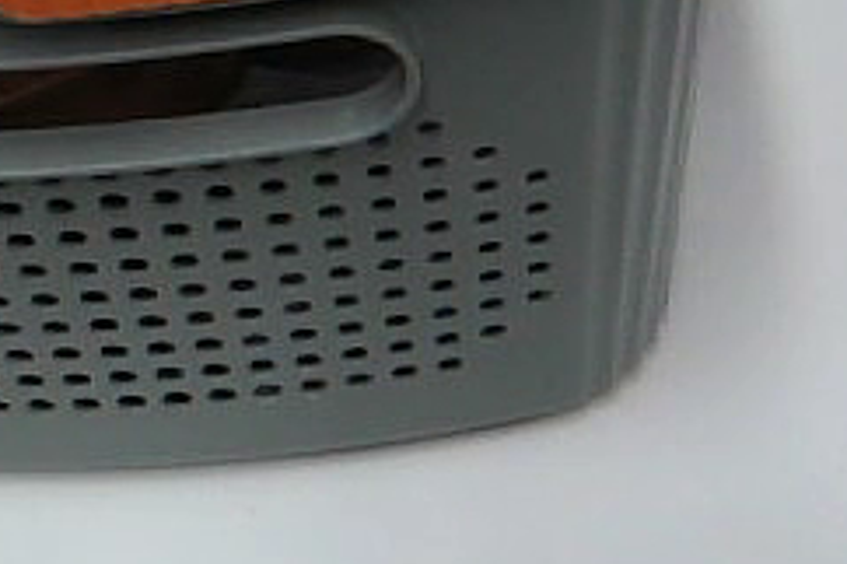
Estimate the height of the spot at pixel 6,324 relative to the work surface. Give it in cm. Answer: about 7.0 cm
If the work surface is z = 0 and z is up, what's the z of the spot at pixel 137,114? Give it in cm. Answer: about 12.1 cm
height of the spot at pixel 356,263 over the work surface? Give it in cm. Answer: about 8.1 cm
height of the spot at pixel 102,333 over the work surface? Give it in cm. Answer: about 6.5 cm
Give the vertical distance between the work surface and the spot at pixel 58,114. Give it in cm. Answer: about 12.0 cm
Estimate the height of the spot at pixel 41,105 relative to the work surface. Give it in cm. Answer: about 12.2 cm
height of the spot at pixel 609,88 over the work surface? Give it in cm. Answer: about 11.9 cm
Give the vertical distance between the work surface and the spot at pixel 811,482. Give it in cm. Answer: about 0.0 cm
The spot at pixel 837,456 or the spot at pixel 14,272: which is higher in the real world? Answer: the spot at pixel 14,272
